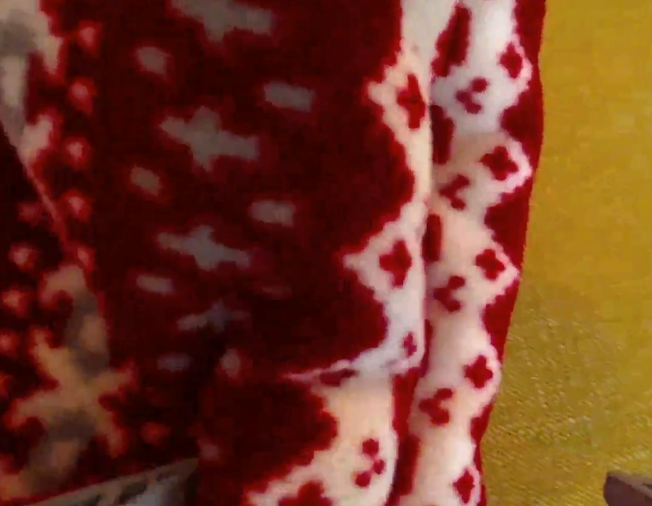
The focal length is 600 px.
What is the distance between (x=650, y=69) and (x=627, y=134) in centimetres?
6.5

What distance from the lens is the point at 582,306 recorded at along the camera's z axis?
9.93 inches

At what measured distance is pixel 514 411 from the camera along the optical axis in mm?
226

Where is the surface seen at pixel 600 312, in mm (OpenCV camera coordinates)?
(123, 25, 251)

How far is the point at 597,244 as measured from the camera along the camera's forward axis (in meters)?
0.27

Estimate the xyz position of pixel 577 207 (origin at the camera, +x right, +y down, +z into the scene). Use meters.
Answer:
(0.122, -0.024, 0.279)

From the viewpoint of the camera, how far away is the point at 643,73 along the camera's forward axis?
333mm

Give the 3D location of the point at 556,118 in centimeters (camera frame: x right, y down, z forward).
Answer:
(12.2, -7.4, 30.7)

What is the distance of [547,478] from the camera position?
0.702 feet

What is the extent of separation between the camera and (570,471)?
216 mm

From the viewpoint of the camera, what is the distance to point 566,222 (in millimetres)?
273

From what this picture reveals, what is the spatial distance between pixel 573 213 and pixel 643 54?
5.68 inches

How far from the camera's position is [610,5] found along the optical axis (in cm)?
36.5

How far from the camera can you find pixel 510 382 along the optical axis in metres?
0.23
